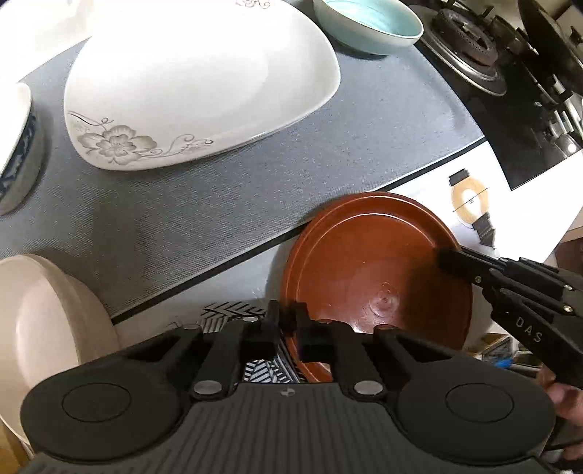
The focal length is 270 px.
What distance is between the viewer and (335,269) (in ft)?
0.54

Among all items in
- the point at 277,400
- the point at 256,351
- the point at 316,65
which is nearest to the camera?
the point at 277,400

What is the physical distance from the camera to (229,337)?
0.285ft

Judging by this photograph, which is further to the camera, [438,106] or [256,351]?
[438,106]

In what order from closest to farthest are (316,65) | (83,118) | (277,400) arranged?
(277,400), (83,118), (316,65)

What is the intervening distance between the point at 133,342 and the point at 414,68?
0.37 m

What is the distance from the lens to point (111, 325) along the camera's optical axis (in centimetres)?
14.3

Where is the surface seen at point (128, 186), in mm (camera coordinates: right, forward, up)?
(-114, 166, 41)

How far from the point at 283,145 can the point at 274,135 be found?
0.01 m

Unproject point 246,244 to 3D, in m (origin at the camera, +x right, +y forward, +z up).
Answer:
(-0.027, 0.172, 0.000)

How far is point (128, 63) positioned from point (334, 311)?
266 millimetres

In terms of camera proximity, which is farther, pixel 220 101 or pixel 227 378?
pixel 220 101

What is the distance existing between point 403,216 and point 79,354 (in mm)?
212

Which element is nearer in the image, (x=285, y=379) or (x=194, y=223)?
(x=285, y=379)

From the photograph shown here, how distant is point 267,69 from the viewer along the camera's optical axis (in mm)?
191

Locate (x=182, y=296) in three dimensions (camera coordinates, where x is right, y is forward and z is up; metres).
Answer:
(-0.067, 0.159, -0.033)

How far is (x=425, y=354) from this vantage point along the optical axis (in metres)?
0.07

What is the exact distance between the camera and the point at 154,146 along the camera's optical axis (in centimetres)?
15.3

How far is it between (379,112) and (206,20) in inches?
7.45

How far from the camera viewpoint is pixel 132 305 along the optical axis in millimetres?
152

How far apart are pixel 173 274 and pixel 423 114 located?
0.852 feet

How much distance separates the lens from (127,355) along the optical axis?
0.07m

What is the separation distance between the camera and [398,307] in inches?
6.81
